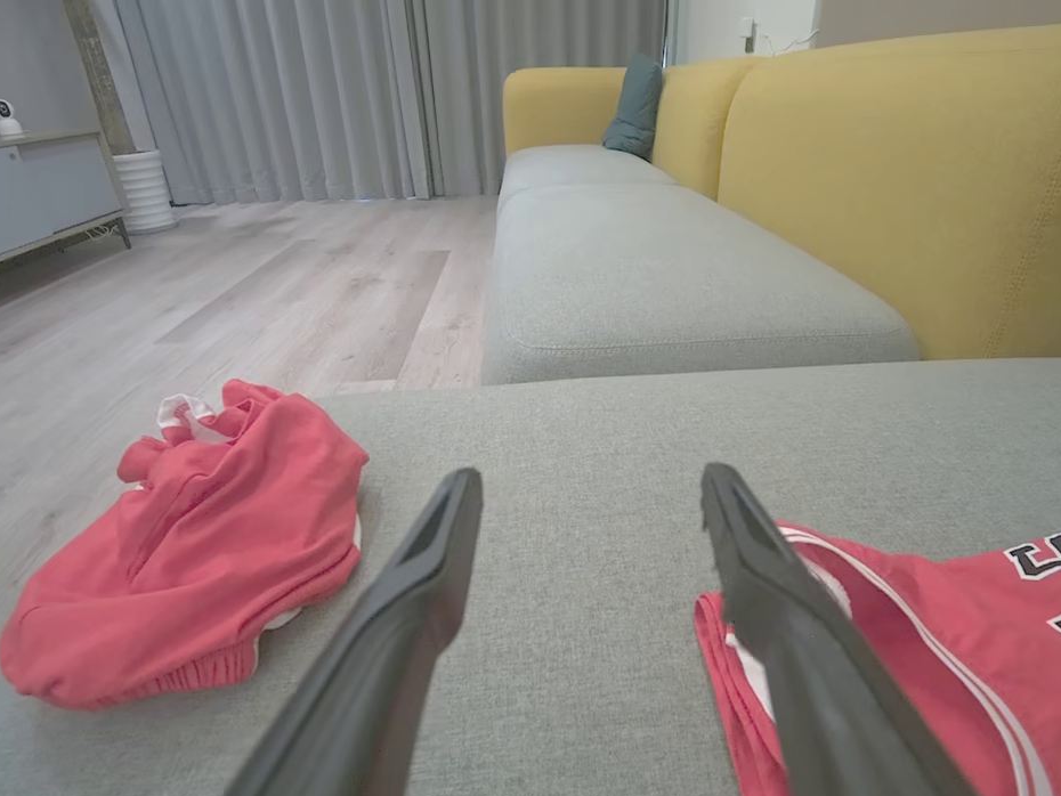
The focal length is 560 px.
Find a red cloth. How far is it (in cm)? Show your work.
Position in the image: (216, 549)
Endpoints: (71, 708), (323, 413)
Size in the image = √((323 - 71)² + (708 - 413)²) = 388 px
Actual size ≈ 16.9 cm
Depth = focal length × actual size / size in the image = 560 × 16.9 / 388 = 24.4 cm
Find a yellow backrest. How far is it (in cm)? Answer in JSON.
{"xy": [1017, 169], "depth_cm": 60.5}
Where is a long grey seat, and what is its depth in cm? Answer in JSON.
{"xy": [940, 460], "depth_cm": 36.4}
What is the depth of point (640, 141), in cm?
226.7
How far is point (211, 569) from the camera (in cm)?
24.1
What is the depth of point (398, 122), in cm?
329.8
